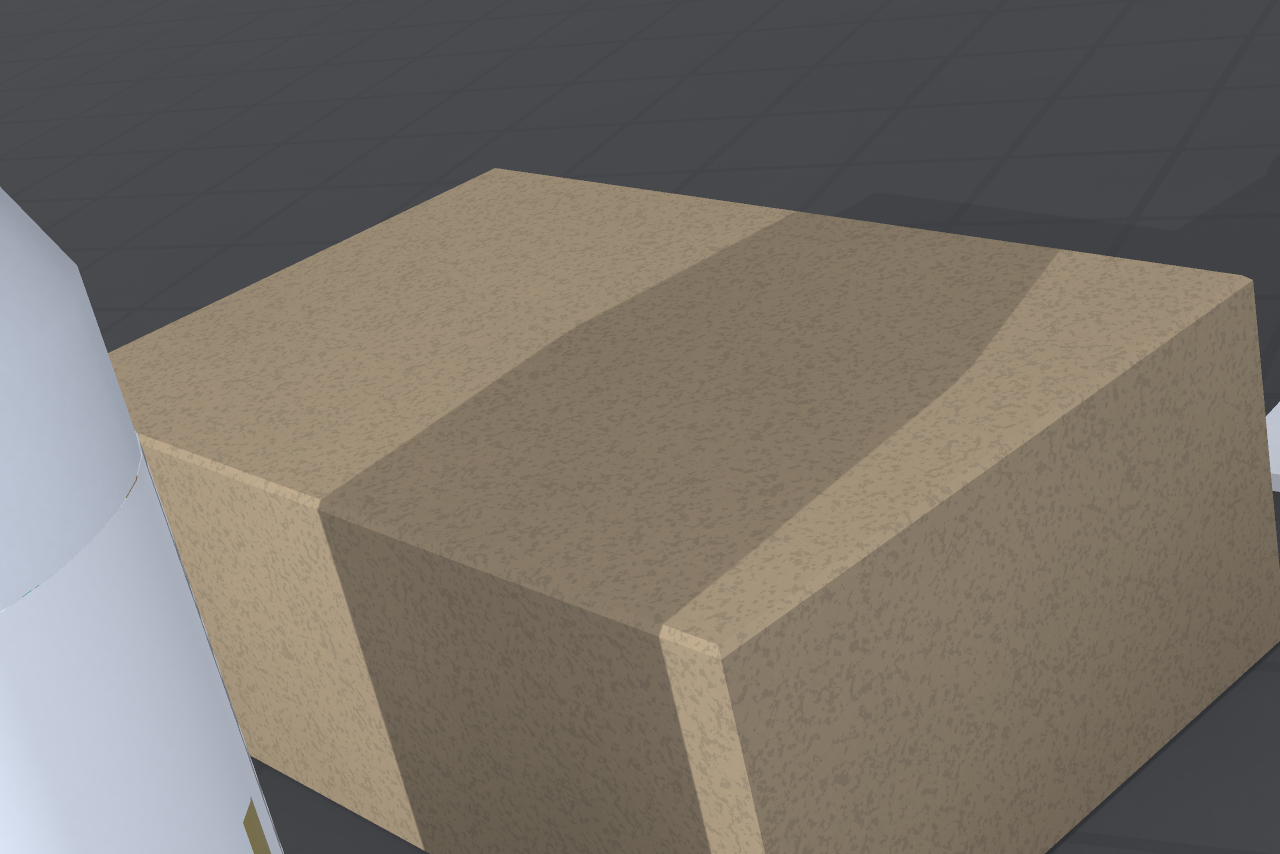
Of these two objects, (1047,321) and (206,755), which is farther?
(1047,321)

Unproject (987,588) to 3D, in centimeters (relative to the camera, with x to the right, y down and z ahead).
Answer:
(3.4, 1.6, 20.2)

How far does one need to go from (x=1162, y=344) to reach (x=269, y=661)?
0.111 metres

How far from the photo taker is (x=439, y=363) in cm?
25.0

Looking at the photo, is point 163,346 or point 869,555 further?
point 163,346

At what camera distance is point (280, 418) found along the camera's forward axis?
0.804 ft

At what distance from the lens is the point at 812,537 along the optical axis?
0.192 metres

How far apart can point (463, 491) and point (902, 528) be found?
0.163 feet

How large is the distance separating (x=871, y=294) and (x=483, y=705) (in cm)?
6.8

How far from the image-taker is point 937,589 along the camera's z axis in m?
0.196

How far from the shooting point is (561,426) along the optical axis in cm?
22.6

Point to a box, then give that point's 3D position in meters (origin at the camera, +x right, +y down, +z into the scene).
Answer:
(714,522), at (0.007, 0.009, 0.198)

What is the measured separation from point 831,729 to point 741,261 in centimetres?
8.6

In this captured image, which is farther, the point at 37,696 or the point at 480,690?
the point at 480,690

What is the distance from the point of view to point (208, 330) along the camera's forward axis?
0.913 feet

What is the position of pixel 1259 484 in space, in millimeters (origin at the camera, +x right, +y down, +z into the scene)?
(70, 6, 233)

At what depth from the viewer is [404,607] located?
0.712 ft

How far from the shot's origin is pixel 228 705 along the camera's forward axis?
0.523 ft
